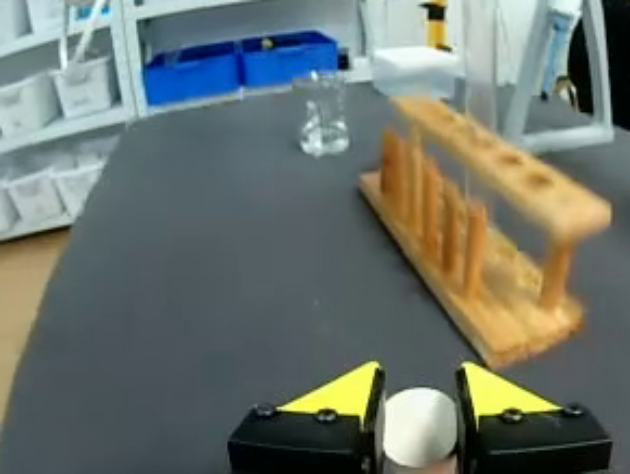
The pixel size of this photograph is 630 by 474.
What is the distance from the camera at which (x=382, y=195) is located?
0.391 meters

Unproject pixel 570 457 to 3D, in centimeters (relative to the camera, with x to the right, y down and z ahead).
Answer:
(4.5, 4.3, 6.8)

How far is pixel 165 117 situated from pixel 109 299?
50.3 cm

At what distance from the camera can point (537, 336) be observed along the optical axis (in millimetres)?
227

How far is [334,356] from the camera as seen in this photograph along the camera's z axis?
260 millimetres

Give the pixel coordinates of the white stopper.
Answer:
(418, 429)

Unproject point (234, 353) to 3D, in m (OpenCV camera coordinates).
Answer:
(-0.051, 0.070, 0.270)

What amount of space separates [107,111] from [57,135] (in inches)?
10.85

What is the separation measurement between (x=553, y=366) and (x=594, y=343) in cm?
3.4

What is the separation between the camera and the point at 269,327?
0.287m

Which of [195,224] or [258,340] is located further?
[195,224]

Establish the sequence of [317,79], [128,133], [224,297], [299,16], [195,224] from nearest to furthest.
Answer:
1. [224,297]
2. [195,224]
3. [317,79]
4. [128,133]
5. [299,16]

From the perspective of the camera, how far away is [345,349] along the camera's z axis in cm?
26.3

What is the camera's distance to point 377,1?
2.140 m

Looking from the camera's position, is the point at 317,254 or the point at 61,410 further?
the point at 317,254

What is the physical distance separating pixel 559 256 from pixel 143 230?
1.154 ft

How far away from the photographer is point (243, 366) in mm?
260

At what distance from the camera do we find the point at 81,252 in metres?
0.391
